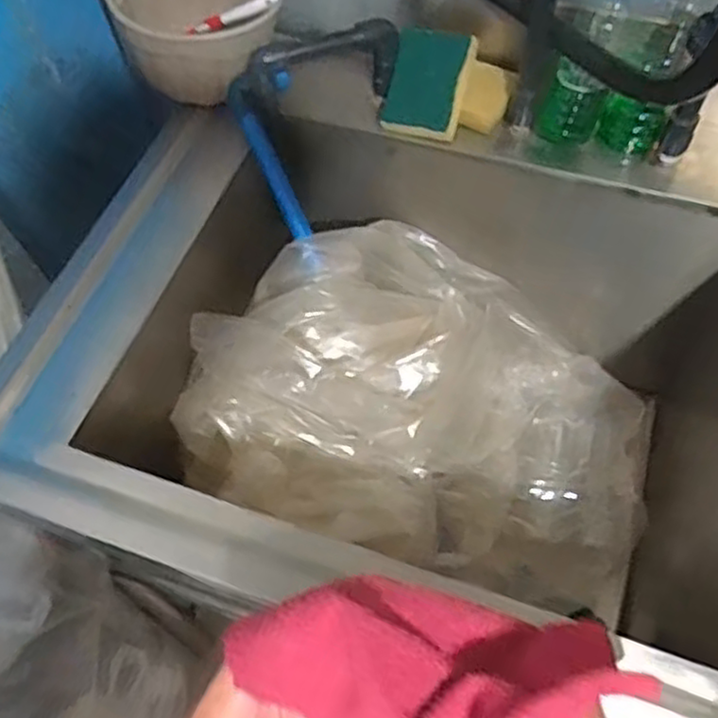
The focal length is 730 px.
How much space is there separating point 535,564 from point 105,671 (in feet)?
1.571

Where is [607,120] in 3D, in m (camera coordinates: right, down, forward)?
(0.253, -0.242, 0.742)

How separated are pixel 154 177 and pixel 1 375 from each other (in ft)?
0.825

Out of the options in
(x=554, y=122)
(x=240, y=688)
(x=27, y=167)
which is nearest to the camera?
(x=240, y=688)

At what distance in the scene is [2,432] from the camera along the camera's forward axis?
0.599 m

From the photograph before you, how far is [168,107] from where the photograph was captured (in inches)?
31.30

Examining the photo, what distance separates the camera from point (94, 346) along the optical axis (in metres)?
0.644

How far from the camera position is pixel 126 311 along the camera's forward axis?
66.5 cm

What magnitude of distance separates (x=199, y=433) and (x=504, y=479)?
34.5cm

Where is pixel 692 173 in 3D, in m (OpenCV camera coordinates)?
(0.342, -0.190, 0.749)

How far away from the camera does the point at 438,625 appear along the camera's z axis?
476 mm

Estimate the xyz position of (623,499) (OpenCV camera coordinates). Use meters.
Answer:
(0.310, 0.165, 0.858)

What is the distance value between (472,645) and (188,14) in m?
0.706

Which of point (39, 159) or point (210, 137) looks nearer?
point (210, 137)

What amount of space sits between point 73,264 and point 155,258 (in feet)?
0.248

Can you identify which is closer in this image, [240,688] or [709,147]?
[240,688]

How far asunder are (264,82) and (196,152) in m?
0.106

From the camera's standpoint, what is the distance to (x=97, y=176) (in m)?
0.822

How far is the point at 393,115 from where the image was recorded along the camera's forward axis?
2.505 feet

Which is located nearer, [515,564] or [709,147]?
[709,147]

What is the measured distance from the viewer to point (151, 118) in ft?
2.636

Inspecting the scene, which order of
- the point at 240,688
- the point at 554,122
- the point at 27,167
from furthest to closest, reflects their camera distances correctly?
1. the point at 27,167
2. the point at 554,122
3. the point at 240,688

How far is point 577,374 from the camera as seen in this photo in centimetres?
92.0
